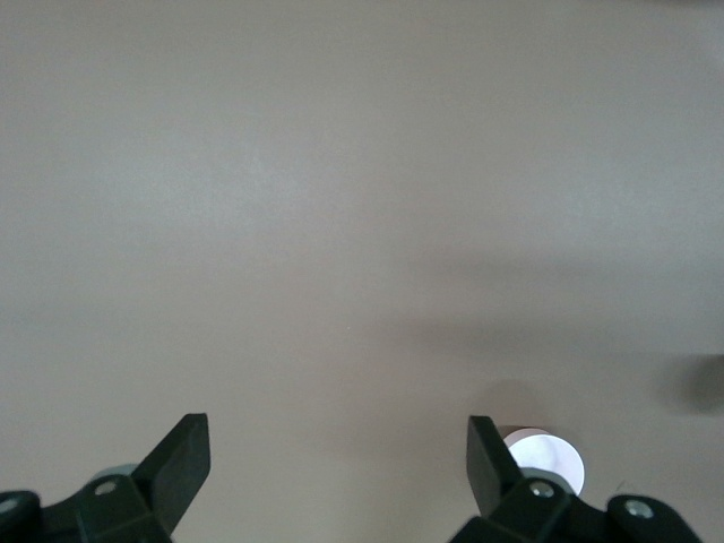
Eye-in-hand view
Prompt: distance camera the surface at <249, 505>
Give it in meters.
Response: Its depth is about 0.634 m.

Prompt: what is distance of the surface at <155, 247> to the camera
Give it in meters.
Response: 0.595 m, roughly.

Prompt: Compute the depth of the surface at <703, 164> in camera coordinates. Give it in meters.
Response: 0.576 m from the camera.

Prompt: Range to the surface at <627, 84>? Give it in meters.
Response: Roughly 0.567 m.

Prompt: How far away from the viewer does the surface at <523, 428> sit? Give it in meters.
Response: 0.617 m from the camera.

Prompt: Depth to the surface at <388, 476>, please. Give it in meters.
Response: The surface at <388, 476> sits about 0.627 m away.

Prompt: what is distance of the surface at <224, 390> to the camera
Give it in meters.
Response: Depth: 0.616 m.

